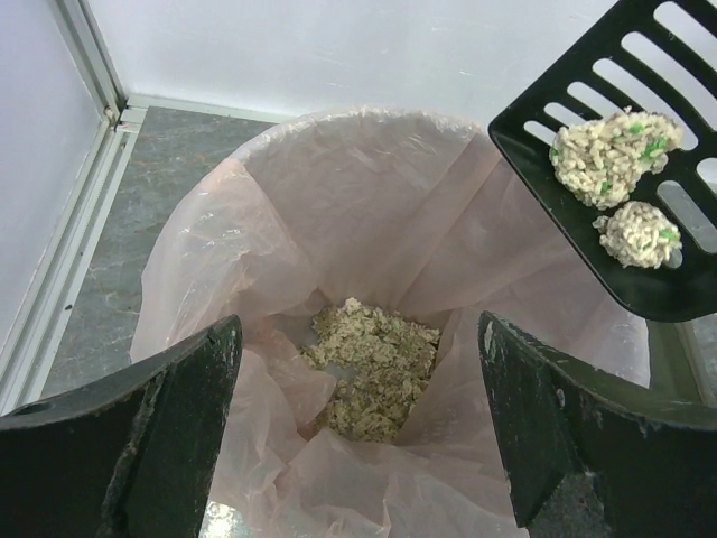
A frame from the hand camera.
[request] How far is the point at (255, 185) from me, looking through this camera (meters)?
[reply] About 0.235 meters.
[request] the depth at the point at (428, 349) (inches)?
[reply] About 17.1 inches.
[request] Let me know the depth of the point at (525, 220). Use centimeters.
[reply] About 28.4 centimeters.
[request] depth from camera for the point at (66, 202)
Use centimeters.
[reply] About 54.0 centimeters.
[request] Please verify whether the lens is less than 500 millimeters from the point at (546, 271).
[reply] Yes.
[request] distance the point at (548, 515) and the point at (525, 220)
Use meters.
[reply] About 0.218 meters.
